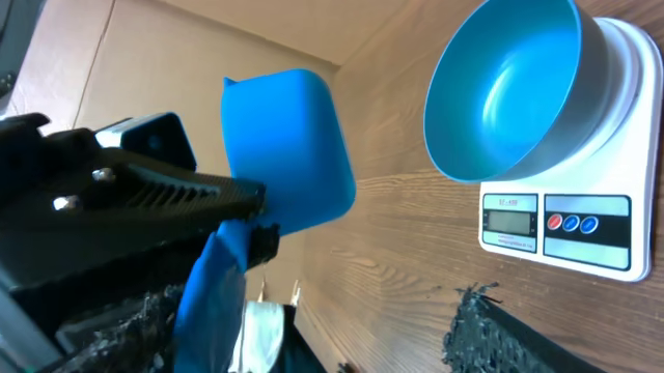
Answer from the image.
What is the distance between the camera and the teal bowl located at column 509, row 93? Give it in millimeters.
About 340 mm from the camera.
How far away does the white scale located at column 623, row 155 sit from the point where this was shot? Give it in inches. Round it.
Depth: 10 in.
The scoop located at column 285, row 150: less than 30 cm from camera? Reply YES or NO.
YES
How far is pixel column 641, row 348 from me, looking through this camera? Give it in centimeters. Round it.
Roughly 24 cm.
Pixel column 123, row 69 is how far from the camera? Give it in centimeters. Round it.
81 cm from the camera.
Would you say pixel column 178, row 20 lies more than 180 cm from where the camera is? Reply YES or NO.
NO
